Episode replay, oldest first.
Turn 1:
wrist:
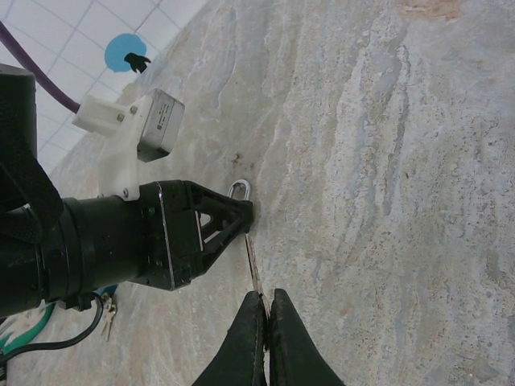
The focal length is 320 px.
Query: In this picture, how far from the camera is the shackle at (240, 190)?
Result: Approximately 30.1 cm.
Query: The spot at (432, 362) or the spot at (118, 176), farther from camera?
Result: Looks like the spot at (118, 176).
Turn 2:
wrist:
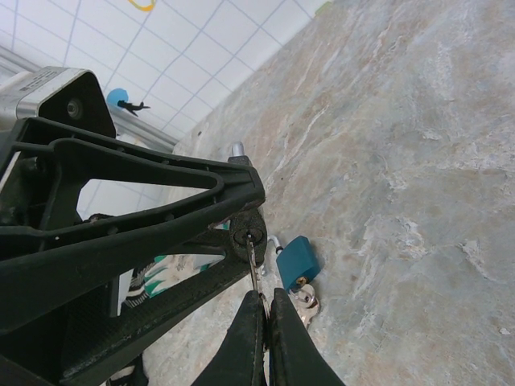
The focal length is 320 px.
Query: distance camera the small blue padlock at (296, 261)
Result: I'd say 25.9 cm.
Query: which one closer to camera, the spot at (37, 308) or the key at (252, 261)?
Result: Pretty sure it's the spot at (37, 308).
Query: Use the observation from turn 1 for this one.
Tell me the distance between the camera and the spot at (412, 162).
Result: 20.5 cm from the camera.
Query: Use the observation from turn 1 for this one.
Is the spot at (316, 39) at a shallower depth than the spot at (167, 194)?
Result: No.
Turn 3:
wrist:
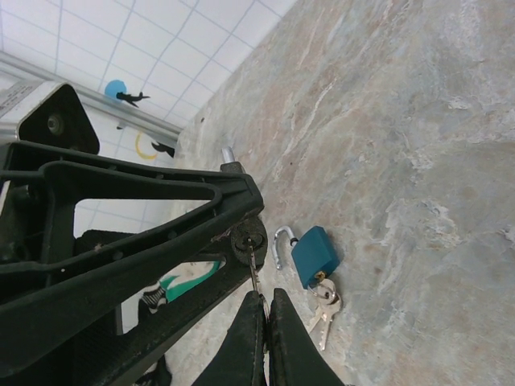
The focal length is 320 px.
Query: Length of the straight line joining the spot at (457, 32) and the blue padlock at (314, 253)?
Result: ~18.2 cm
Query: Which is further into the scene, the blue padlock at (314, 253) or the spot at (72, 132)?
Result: The blue padlock at (314, 253) is further.
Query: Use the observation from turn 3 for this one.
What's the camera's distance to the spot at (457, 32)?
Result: I'd say 21.0 cm.
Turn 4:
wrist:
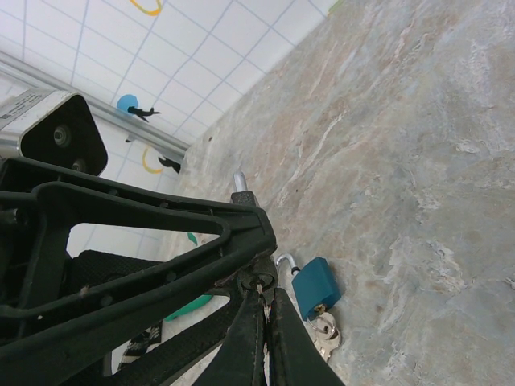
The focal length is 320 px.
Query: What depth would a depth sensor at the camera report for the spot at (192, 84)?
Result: 63.8 cm, roughly.
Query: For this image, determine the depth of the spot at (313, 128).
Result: Looks like 34.8 cm.
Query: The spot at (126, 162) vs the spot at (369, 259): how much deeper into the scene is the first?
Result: Around 51.9 cm deeper.
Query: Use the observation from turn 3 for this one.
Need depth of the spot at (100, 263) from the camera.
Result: About 7.7 cm.
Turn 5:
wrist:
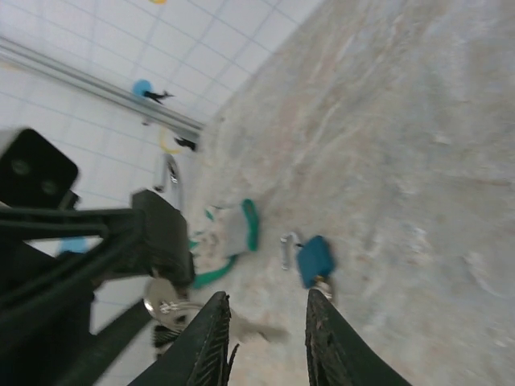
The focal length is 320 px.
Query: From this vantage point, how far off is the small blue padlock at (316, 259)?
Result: The camera is 27.4 cm from the small blue padlock at (316, 259).
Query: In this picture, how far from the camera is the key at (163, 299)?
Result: 12.8 cm or so.
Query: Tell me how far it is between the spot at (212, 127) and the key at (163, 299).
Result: It's about 63.8 cm.
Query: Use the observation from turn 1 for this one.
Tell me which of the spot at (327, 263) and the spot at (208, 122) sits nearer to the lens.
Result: The spot at (327, 263) is closer.
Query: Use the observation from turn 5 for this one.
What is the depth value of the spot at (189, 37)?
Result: The camera is 58.7 cm from the spot at (189, 37).
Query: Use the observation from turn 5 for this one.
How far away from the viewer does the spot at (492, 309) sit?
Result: That's 16.5 cm.
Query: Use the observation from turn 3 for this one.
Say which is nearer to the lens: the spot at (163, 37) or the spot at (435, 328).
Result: The spot at (435, 328), I think.
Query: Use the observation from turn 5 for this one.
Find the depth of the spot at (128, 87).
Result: Close to 75.0 cm.
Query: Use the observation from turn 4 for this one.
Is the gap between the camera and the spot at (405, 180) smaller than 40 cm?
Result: Yes.
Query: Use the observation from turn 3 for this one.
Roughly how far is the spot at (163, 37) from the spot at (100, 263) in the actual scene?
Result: Just about 58.9 cm.
